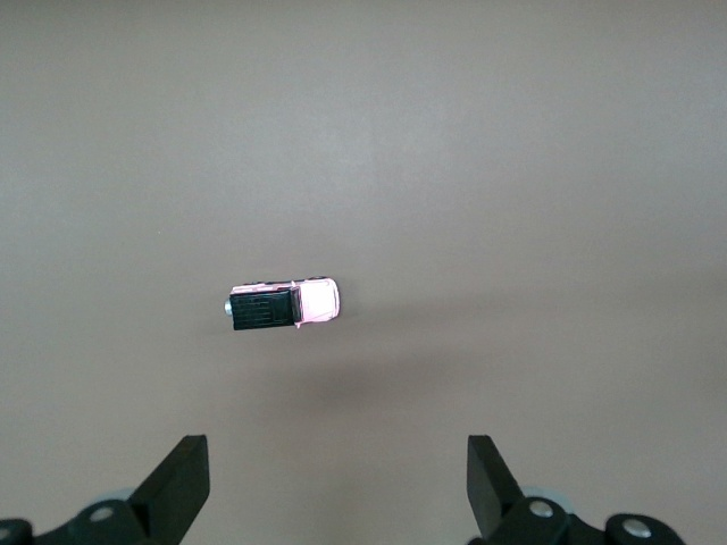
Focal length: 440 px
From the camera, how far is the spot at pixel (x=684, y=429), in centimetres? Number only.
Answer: 60.7
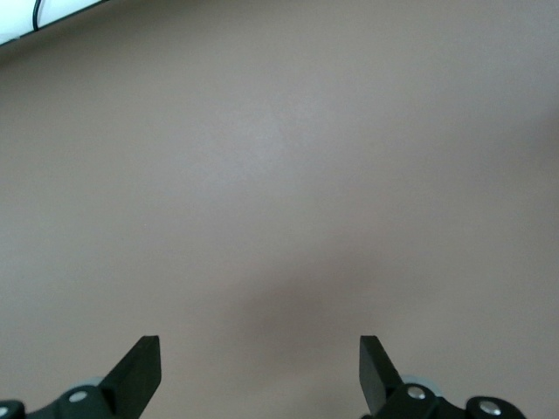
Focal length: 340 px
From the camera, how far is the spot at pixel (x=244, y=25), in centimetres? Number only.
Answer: 51.3
